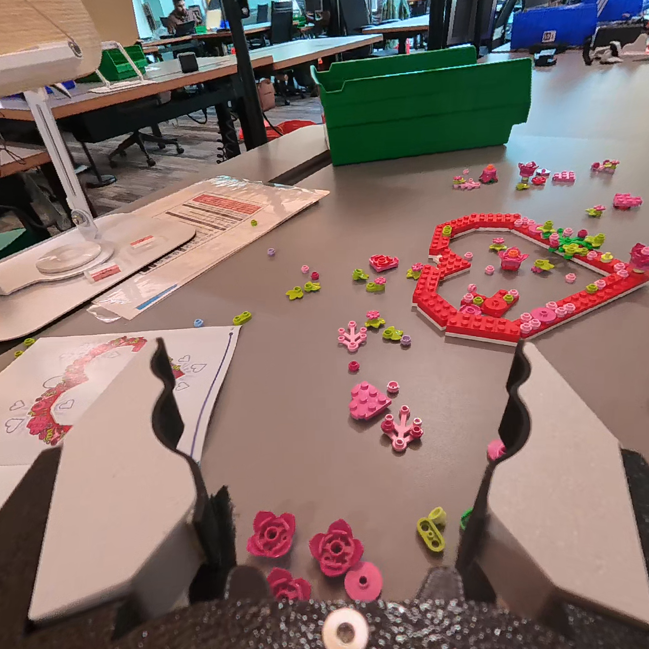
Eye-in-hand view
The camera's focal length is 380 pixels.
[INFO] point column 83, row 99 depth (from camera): 148.5 cm.
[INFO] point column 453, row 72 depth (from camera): 53.0 cm.
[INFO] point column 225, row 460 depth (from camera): 21.0 cm.
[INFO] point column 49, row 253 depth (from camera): 42.5 cm.
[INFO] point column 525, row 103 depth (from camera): 55.6 cm.
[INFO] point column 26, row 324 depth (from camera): 33.9 cm.
